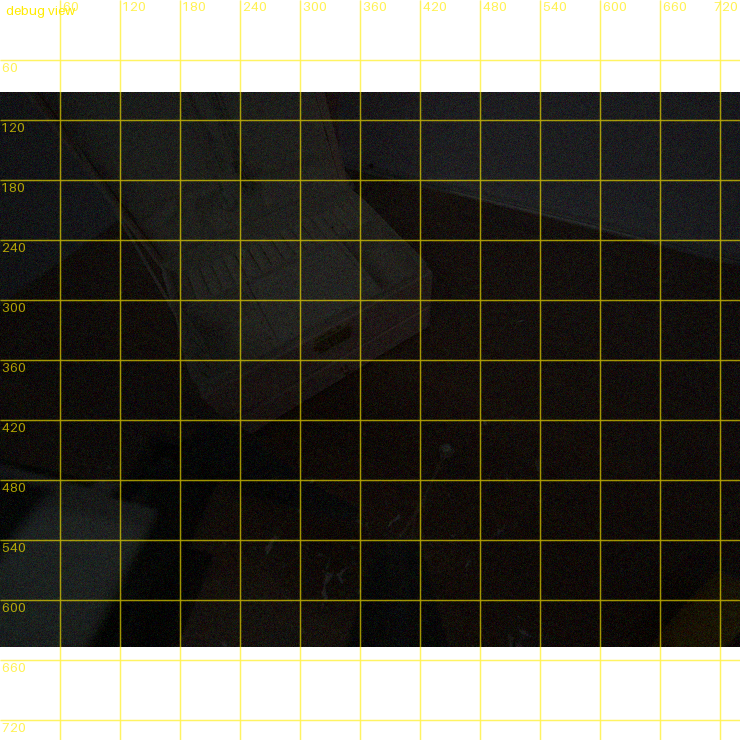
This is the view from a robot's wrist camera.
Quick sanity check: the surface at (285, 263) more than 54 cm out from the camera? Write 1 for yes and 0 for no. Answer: 0
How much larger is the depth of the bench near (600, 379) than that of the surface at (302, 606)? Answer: 8.6 cm
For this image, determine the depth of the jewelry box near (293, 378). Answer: 30.9 cm
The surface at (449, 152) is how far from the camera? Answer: 47.0 cm
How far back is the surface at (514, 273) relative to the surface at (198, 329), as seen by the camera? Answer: 9.0 cm
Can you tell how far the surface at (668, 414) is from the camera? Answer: 31.1 cm
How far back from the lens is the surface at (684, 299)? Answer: 38.4 cm
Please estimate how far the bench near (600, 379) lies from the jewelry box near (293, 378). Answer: 33.0 cm
